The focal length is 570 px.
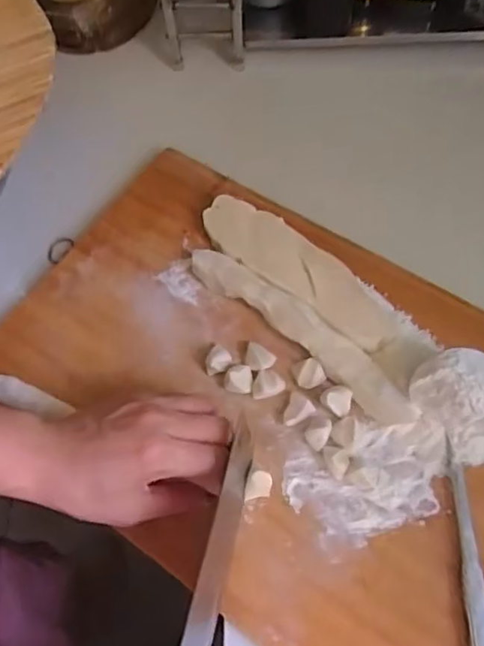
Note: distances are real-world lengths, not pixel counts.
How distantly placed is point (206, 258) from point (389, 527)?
0.844 ft

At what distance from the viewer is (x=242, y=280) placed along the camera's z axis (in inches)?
19.05

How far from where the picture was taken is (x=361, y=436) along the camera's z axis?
453 millimetres

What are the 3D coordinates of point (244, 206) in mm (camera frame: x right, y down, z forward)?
(2, -106, 510)

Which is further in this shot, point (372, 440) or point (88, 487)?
point (372, 440)

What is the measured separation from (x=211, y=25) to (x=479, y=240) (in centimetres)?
46.4

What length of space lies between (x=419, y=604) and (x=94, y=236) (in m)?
0.395

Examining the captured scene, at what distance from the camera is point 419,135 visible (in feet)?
2.399

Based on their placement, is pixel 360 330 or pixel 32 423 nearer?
pixel 32 423

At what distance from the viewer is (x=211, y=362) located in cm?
46.2

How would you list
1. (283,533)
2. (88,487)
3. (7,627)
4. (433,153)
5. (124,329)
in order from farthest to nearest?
(433,153) → (7,627) → (124,329) → (283,533) → (88,487)

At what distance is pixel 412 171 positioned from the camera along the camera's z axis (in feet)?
2.533

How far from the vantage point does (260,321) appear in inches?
19.18

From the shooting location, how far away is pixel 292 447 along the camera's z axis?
1.481 feet

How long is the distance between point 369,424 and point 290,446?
64mm

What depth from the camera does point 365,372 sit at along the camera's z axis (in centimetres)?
44.9

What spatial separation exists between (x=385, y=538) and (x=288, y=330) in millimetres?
168

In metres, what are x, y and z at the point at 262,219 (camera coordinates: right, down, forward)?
(0.018, -0.093, 0.507)

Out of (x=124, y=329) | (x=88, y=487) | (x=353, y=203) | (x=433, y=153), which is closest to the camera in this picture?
(x=88, y=487)

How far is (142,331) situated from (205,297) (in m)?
0.062

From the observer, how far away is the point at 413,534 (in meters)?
0.425

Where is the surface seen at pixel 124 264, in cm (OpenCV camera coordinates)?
(-10.8, -5.4, 51.9)
